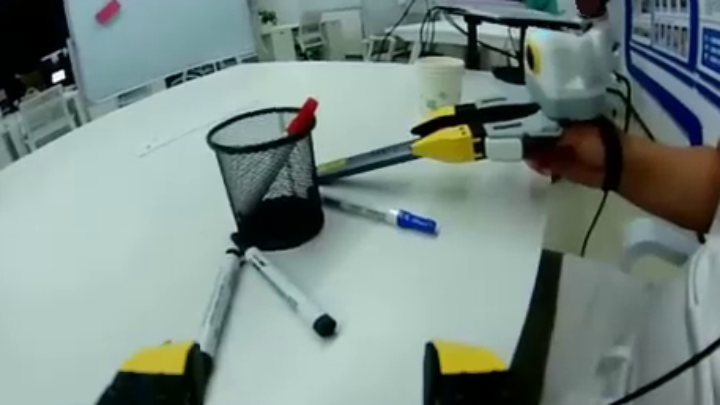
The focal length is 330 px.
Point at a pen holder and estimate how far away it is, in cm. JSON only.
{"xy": [267, 164], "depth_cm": 23.5}
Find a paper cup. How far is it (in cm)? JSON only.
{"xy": [438, 70], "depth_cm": 40.7}
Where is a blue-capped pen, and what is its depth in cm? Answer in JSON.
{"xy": [397, 218], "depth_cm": 27.6}
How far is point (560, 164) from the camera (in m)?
0.24
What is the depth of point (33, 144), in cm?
214.3
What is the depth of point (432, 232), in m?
0.26
